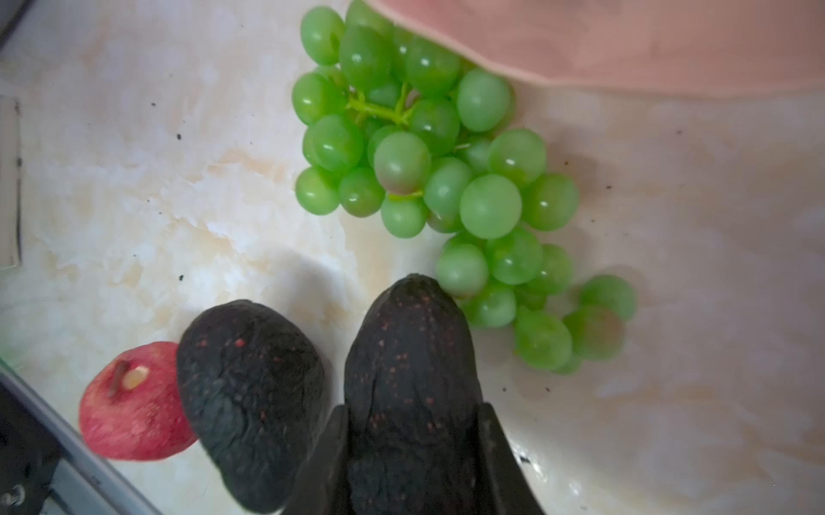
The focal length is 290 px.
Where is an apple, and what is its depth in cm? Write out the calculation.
Position in the image: (133, 419)
Edge pixels: (122, 353), (144, 460)
Size in the image = sqrt((144 - 122)^2 + (460 - 353)^2) = 109 px
True size ≈ 5.0 cm
Distance from the camera = focal length * true size / size in the image = 290 * 5.0 / 109 = 13.3 cm
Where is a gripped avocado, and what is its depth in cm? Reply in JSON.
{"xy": [250, 367], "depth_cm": 11.1}
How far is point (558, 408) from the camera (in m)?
0.13
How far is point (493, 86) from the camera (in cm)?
9.2
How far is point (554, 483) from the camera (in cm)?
12.7
